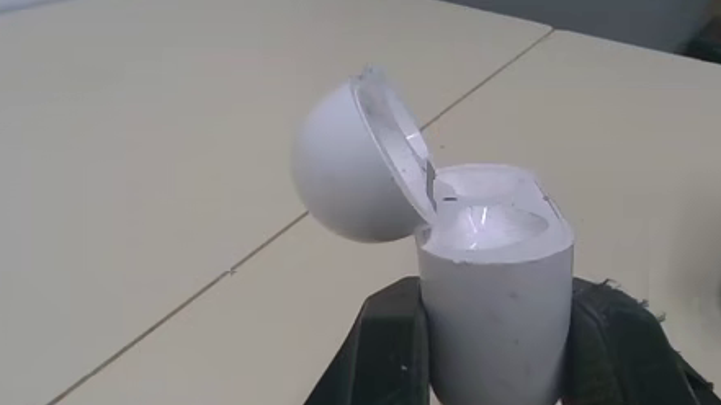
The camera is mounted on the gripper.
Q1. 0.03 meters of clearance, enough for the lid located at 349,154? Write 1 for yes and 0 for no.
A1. 1

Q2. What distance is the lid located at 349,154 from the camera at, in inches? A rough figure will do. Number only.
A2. 3

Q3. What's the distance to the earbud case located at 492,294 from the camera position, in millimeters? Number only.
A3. 75

